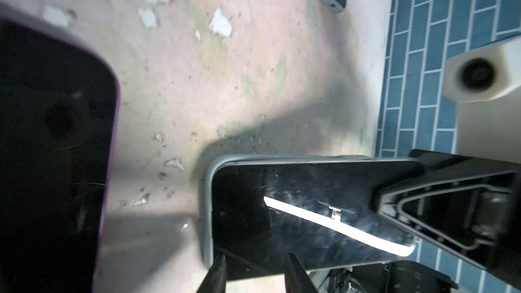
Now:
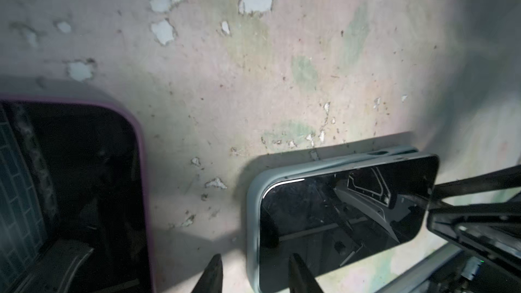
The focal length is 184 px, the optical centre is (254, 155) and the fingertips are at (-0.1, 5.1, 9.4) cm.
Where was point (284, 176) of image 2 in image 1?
[240, 158]
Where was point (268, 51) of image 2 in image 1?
[226, 64]
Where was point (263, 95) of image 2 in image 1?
[221, 95]
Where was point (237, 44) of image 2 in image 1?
[205, 50]
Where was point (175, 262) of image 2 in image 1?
[119, 250]
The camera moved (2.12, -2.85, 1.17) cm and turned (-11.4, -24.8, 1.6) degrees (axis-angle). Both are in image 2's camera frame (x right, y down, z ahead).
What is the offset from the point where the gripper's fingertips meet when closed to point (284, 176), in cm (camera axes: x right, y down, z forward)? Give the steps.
Same point in image 1: (240, 158)
Lens distortion: small
Corrected for the turn = (240, 158) rotated by (11.4, 24.8, -1.6) degrees = (323, 119)
Shift in y = 119 - 176 = -57 px
Pixels from centre = 119 - 155 = -36 px
Depth = (focal length · move down - pixels from centre · move ahead) / shift = (184 · (-2.85) - (-36) · 1.17) / (-57) = (-524.4 - (-42.12)) / (-57) = -482.28 / (-57) = 8.5 cm
Right of the camera = (x - centre x) · depth / focal length = (284 - 254) · 8.5 / 184 = 1.4 cm
Down from the camera = (y - centre y) · depth / focal length = (176 - 155) · 8.5 / 184 = 1.0 cm
Offset = (right, down, depth) - fingertips = (1.4, 1.0, 8.5) - (-0.1, 5.1, 9.4) = (1.5, -4.1, -0.9) cm
Is that point where the fingertips would close? no
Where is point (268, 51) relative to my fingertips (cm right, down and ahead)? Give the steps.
Same point in image 1: (226, 64)
Lens distortion: small
Corrected for the turn = (226, 64) rotated by (11.4, 24.8, -1.6) degrees = (306, 9)
Shift in y = 9 - 51 = -42 px
Pixels from centre = 9 - 155 = -146 px
Depth = (focal length · move down - pixels from centre · move ahead) / shift = (184 · (-2.85) - (-146) · 1.17) / (-42) = (-524.4 - (-170.82)) / (-42) = -353.58 / (-42) = 8.4 cm
Right of the camera ≈ 0.6 cm
Down from the camera ≈ -4.4 cm
Offset = (right, down, depth) - fingertips = (0.6, -4.4, 8.4) - (-0.1, 5.1, 9.4) = (0.7, -9.5, -1.0) cm
Is that point where the fingertips would close? no
